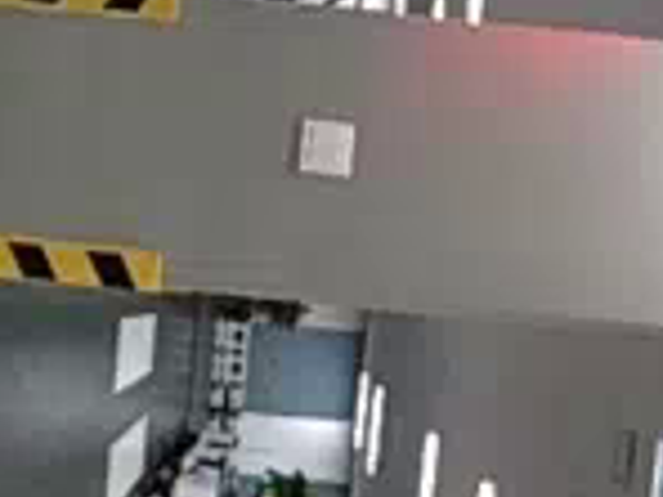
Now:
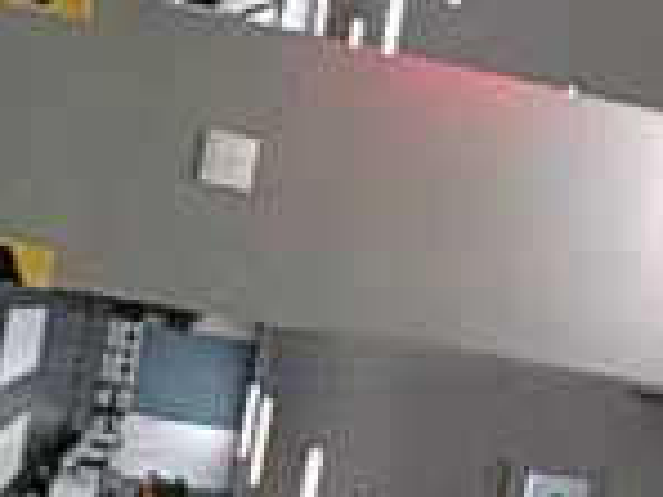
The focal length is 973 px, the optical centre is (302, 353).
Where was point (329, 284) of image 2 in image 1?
[436, 264]
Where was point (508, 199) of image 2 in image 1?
[615, 160]
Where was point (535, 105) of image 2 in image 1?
[637, 58]
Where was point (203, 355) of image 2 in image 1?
[311, 349]
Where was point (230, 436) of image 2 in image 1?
[344, 427]
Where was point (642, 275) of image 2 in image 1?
out of view
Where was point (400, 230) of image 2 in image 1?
[506, 203]
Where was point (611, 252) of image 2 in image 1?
out of view
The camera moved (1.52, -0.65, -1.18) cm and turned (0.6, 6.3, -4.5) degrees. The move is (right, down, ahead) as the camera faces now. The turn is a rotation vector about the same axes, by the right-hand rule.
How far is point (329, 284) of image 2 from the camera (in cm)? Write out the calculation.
In image 1: (436, 264)
Lens distortion: small
Without the rotation = (436, 264) rotated by (-0.6, -6.3, 4.5) degrees = (334, 282)
Shift in x = 334 - 329 = 5 px, too small to triangulate
Depth ~ 230.5 cm
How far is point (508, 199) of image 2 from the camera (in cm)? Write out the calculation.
In image 1: (615, 160)
Lens distortion: small
Without the rotation = (615, 160) rotated by (-0.6, -6.3, 4.5) degrees = (513, 196)
Shift in x = 513 - 508 = 5 px, too small to triangulate
Depth ~ 236.0 cm
